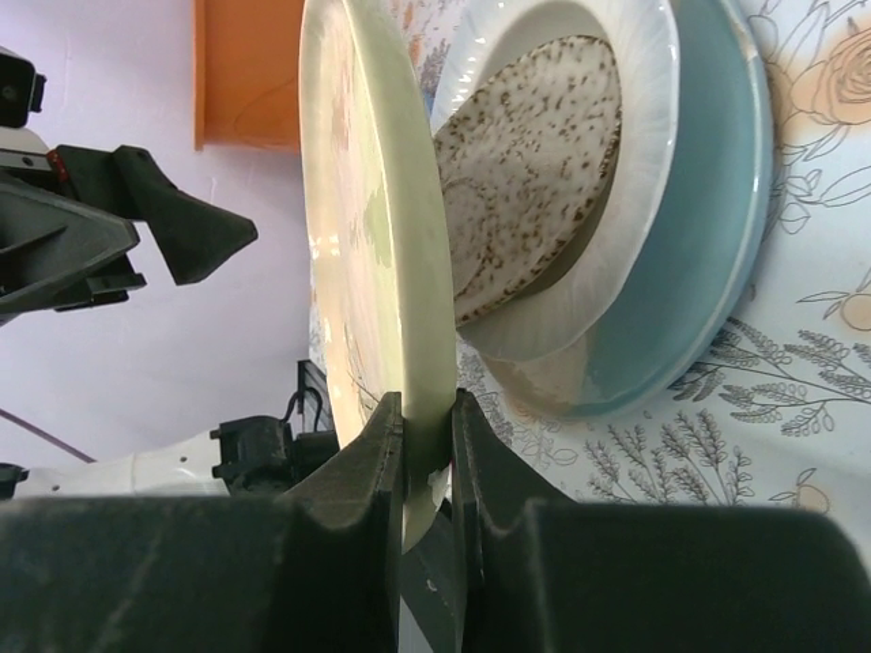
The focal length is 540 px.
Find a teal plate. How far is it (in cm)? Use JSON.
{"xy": [690, 272], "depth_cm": 19.2}
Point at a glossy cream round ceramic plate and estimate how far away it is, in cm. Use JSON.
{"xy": [542, 323], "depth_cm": 21.3}
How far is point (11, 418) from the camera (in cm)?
75.5
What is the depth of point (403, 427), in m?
0.117
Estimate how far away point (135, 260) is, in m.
0.787
